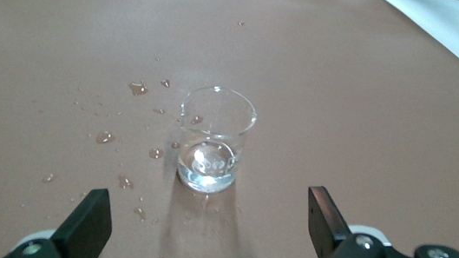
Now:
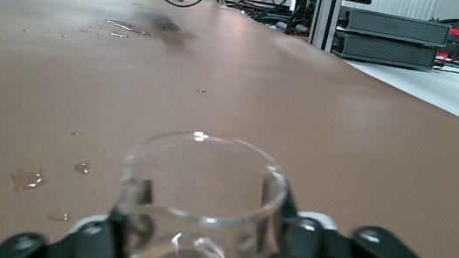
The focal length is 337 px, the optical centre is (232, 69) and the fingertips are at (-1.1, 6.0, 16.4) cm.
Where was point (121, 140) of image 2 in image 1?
[186, 65]
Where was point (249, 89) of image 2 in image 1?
[280, 23]
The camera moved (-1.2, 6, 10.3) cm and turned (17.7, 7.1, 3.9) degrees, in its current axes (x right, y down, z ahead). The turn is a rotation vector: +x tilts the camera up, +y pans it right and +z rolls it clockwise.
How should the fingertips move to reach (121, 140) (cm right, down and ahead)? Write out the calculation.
Same point in image 1: (186, 65)
Lens distortion: small
Without the rotation = (186, 65) rotated by (-17.7, -7.1, -3.9) degrees = (142, 179)
Parallax in y = 179 − 140 = 39 px
Pixels from centre = 179 − 69 = 110 px
Depth = (focal length × move down − pixels from centre × move ahead) / parallax = (337 × 6 − 110 × 10.3) / 39 = (2022 − 1133) / 39 = 889 / 39 = 22.8 cm
Right of the camera = (x − centre x) × depth / focal length = (121 − 232) × 22.8 / 337 = -7.5 cm
Down from the camera = (y − centre y) × depth / focal length = (140 − 69) × 22.8 / 337 = 4.8 cm
From the fingertips = (right, down, depth) − fingertips = (-7.5, 4.8, 22.8) − (-1.1, 6.0, 16.4) = (-6.4, -1.2, 6.4) cm
Between the fingers? no
